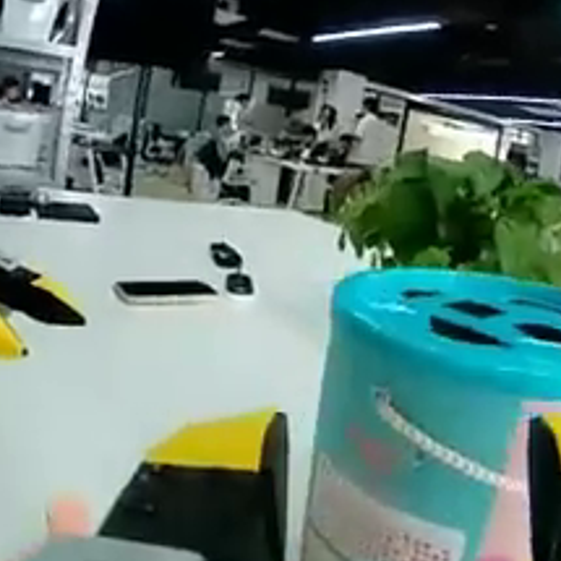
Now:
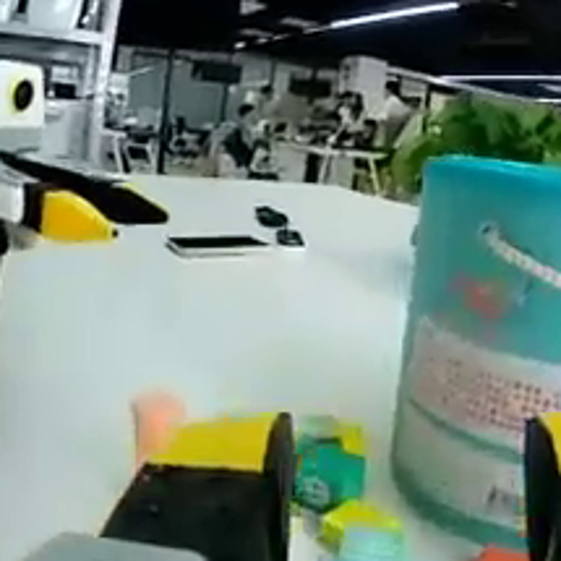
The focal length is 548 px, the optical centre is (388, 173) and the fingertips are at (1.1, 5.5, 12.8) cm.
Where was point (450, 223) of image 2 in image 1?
[349, 379]
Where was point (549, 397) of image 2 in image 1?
[437, 553]
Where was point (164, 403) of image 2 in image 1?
[74, 511]
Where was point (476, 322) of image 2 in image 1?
[370, 475]
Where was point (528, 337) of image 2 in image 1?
[419, 499]
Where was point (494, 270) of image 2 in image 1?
[385, 434]
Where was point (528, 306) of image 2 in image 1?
[419, 472]
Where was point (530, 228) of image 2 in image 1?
[423, 400]
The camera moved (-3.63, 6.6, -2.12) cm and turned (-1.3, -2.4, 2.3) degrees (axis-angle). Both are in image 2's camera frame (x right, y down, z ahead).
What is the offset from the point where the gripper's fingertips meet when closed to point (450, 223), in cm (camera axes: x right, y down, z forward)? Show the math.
Match in image 1: (349, 379)
Lens distortion: small
Corrected for the turn = (349, 379) rotated by (1.3, 2.4, -2.3) degrees = (380, 365)
Shift in y = 365 - 223 = 142 px
Pixels from centre = 365 - 173 = 192 px
Depth = (focal length * move down - pixels from centre * move ahead) / shift = (548 * 6.6 - 192 * (-2.12)) / 142 = (3616.8 - (-407.04)) / 142 = 4023.84 / 142 = 28.3 cm
Right of the camera = (x - centre x) * depth / focal length = (450 - 388) * 28.3 / 548 = 3.2 cm
Down from the camera = (y - centre y) * depth / focal length = (223 - 173) * 28.3 / 548 = 2.6 cm
Offset = (right, down, depth) - fingertips = (3.2, 2.6, 28.3) - (1.1, 5.5, 12.8) = (2.1, -2.9, 15.5) cm
If I closed now, would that point be between the fingertips? no
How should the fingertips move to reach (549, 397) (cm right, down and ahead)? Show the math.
Match in image 1: (437, 553)
Lens distortion: too large to triangulate
Estimated depth: about 23.3 cm
Right of the camera: about 7.5 cm
Down from the camera: about 10.5 cm
Offset = (right, down, depth) - fingertips = (7.5, 10.5, 23.3) - (1.1, 5.5, 12.8) = (6.4, 5.0, 10.5) cm
If I closed now, would that point be between the fingertips? no
